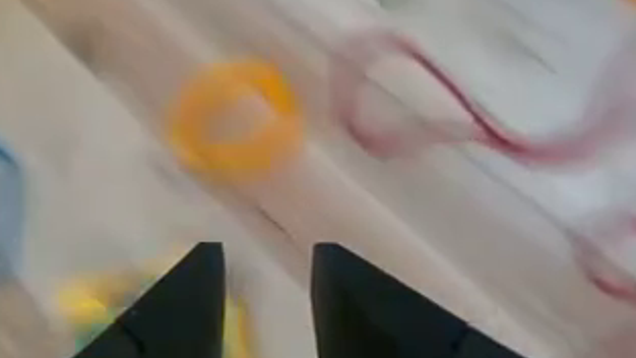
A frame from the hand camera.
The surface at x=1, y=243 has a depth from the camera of 28.3 centimeters.
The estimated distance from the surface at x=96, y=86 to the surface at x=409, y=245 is 15.5 centimeters.
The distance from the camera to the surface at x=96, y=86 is 29.1 centimeters.
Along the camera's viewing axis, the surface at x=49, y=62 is 30.0 centimeters out.
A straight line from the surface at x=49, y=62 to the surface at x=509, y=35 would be 20.2 centimeters long.
